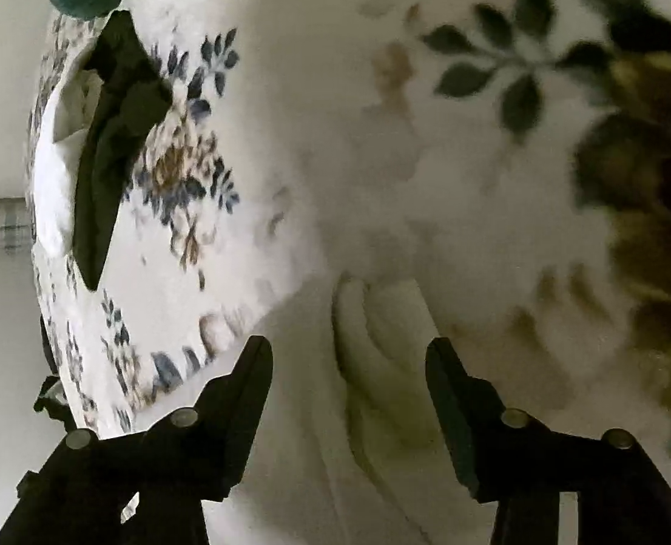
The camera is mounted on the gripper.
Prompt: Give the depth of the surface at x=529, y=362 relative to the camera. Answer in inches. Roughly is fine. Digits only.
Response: 6

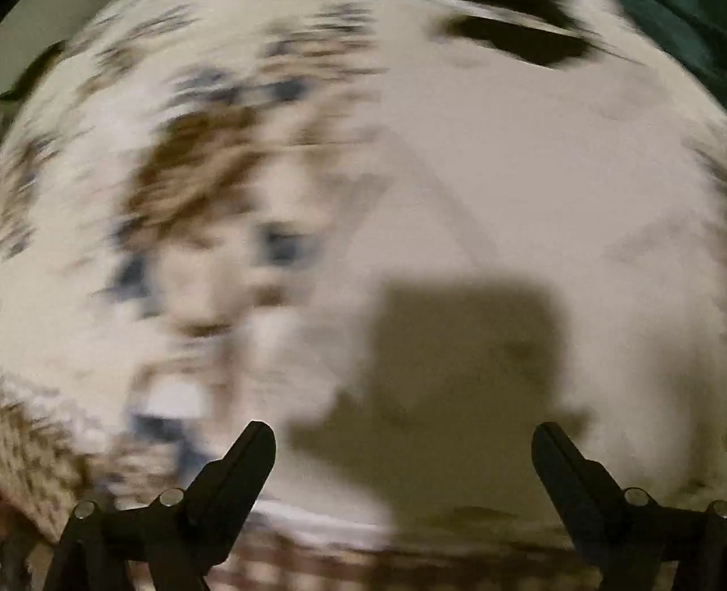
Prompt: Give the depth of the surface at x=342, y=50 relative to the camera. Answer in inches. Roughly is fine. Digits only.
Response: 10

